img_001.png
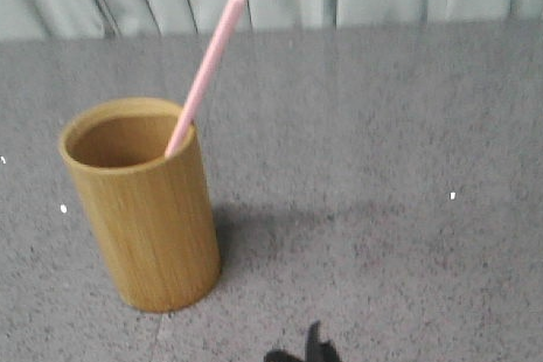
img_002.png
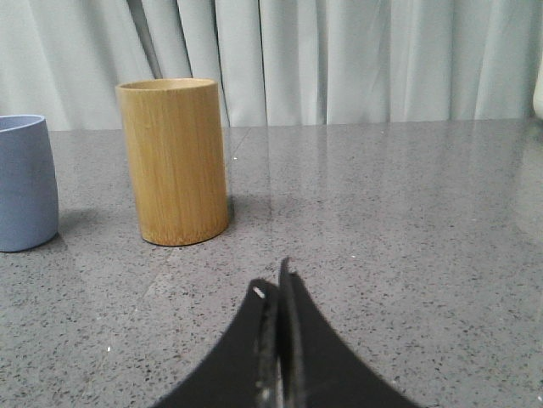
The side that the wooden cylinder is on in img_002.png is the left.
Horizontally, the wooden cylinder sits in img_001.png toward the left.
